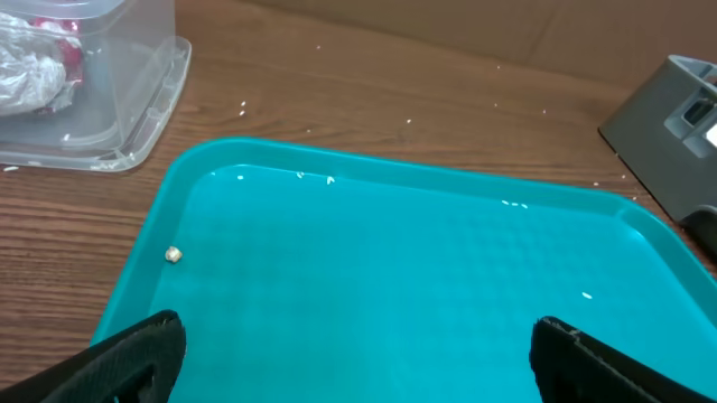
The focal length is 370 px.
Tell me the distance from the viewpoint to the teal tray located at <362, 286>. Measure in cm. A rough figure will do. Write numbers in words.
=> twenty-two centimetres
